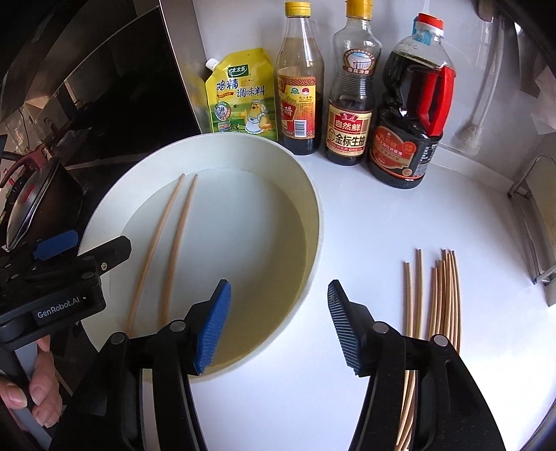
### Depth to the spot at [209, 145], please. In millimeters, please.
264 mm

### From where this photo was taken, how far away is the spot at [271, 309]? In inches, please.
7.5 in

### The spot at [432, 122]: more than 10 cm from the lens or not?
Yes

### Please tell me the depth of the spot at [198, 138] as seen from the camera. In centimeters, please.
25.5 cm

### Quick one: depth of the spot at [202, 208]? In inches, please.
10.2 in

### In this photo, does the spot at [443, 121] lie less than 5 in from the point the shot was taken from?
No

